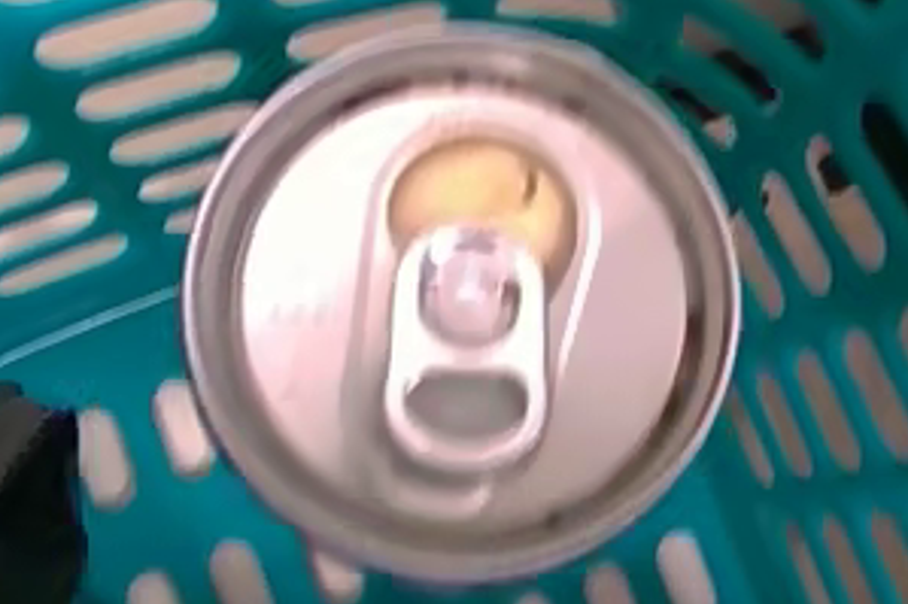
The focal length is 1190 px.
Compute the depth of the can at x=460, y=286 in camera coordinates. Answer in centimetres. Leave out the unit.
11.8
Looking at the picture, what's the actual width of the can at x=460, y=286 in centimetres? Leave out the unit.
5.5
